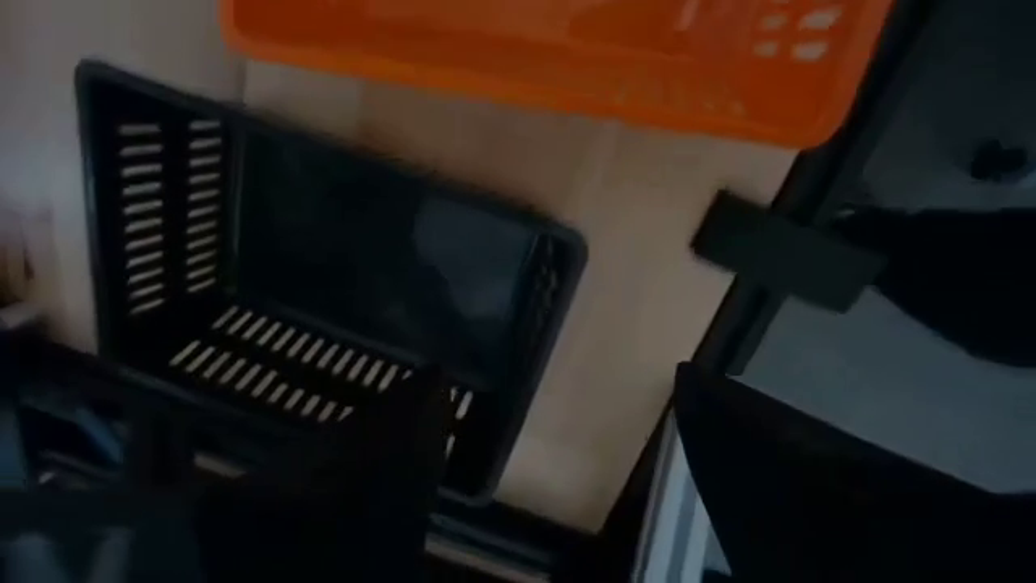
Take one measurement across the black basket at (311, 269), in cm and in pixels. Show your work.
Actual size ≈ 15.6 cm
Edge pixels: (88, 202), (541, 372)
Size in the image = √((541 - 88)² + (372 - 202)²) = 484 px
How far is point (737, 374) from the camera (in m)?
0.22
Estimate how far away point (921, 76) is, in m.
0.16
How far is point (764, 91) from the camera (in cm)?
14.2
